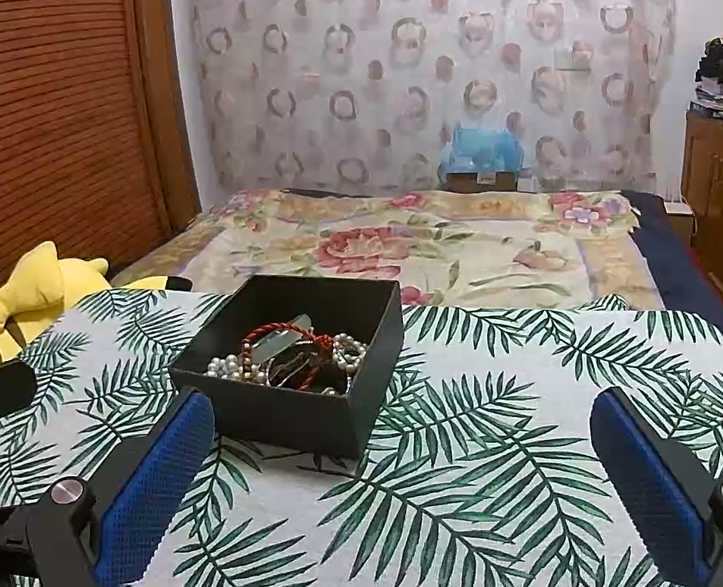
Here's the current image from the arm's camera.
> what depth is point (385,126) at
208 cm
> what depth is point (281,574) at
21 cm
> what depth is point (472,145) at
198 cm
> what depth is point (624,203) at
125 cm
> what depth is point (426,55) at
188 cm
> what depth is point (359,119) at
209 cm
